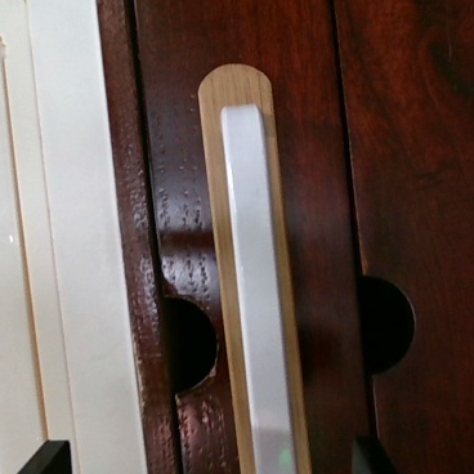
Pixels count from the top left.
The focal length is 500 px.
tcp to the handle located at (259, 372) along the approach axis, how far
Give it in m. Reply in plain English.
Looking down the gripper's axis, the fingertips are behind the handle located at (259, 372) by 0.013 m.
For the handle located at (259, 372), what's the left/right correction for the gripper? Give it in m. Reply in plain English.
The off-center distance of the handle located at (259, 372) from the gripper centerline is 0.017 m to the right.
